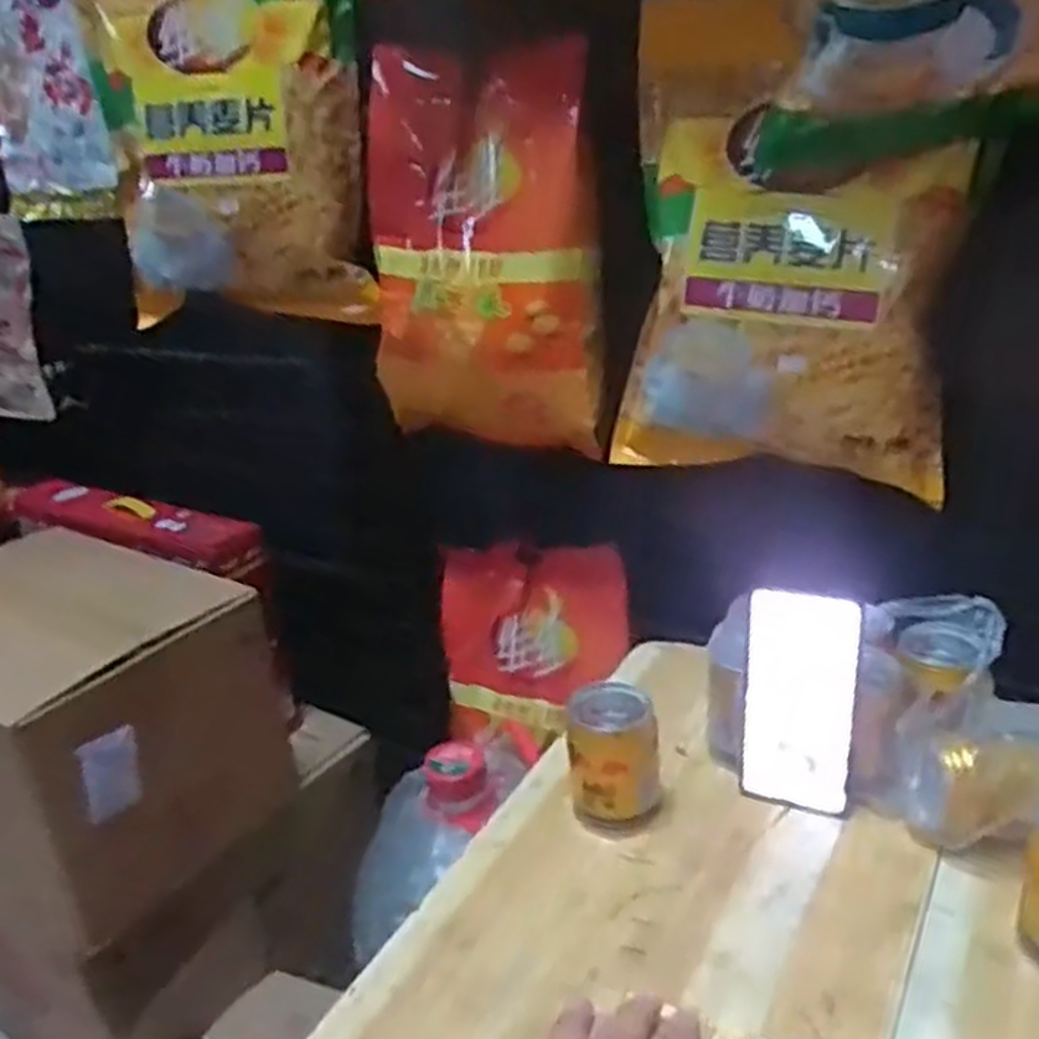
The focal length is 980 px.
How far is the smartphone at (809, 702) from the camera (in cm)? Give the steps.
Edges: (806, 593), (790, 806)
True size across the line of sight ≈ 15.1 cm
Size in pixels = sqrt((806 - 790)^2 + (806 - 593)^2) = 214 px
Distance from the camera = focal length * true size / size in pixels = 980 * 15.1 / 214 = 69.1 cm
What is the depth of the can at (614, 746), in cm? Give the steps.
Edges: (604, 680), (619, 830)
True size across the line of sight ≈ 10.8 cm
Size in pixels = sqrt((619 - 604)^2 + (830 - 680)^2) = 151 px
Distance from the camera = focal length * true size / size in pixels = 980 * 10.8 / 151 = 70.1 cm
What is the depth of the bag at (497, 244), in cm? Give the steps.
Edges: (510, 50), (532, 445)
True size across the line of sight ≈ 36.1 cm
Size in pixels = sqrt((532 - 510)^2 + (445 - 50)^2) = 396 px
Distance from the camera = focal length * true size / size in pixels = 980 * 36.1 / 396 = 89.3 cm
